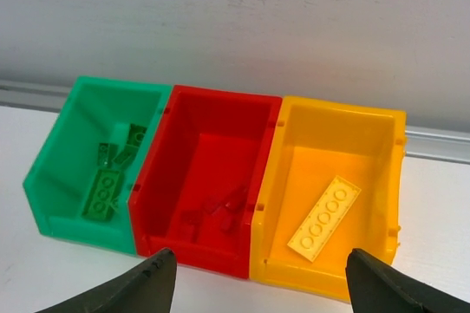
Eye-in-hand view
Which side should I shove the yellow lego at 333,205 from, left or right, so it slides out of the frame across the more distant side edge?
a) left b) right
b)
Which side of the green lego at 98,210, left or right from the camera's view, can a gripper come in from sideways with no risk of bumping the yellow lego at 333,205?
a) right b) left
b)
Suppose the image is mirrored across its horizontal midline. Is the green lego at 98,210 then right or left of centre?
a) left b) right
a)
